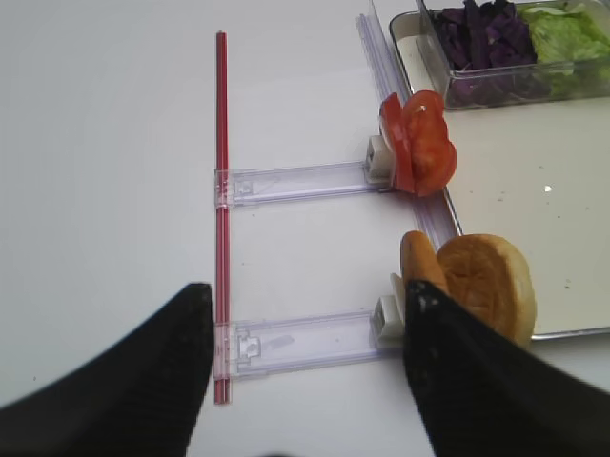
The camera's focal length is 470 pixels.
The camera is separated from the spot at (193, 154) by 0.43 m.
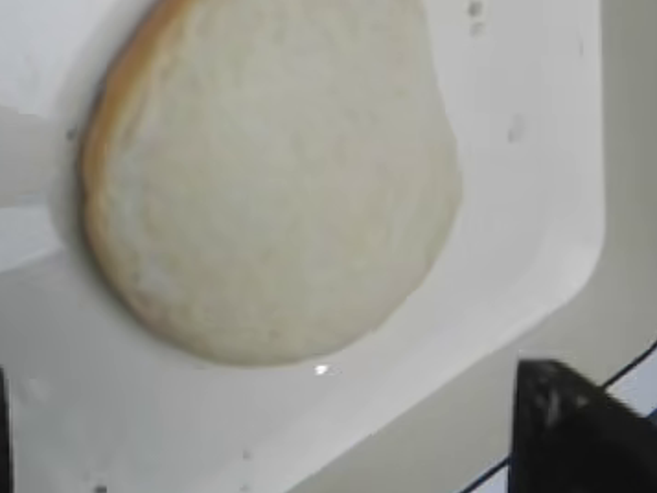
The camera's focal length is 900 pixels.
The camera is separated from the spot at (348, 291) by 0.21 m.
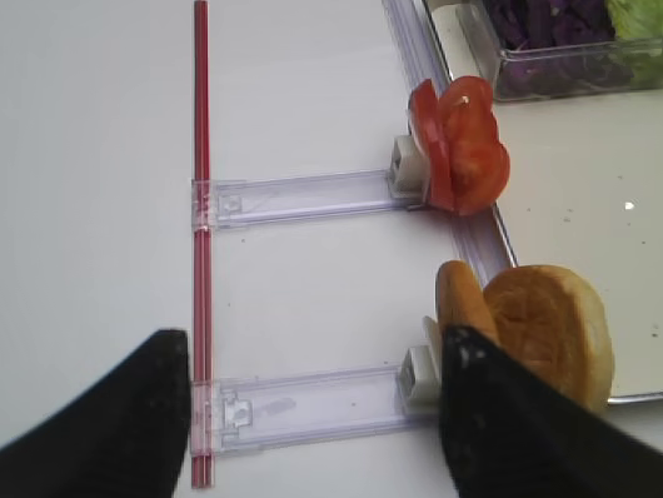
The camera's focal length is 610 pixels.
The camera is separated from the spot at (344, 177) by 0.42 m.
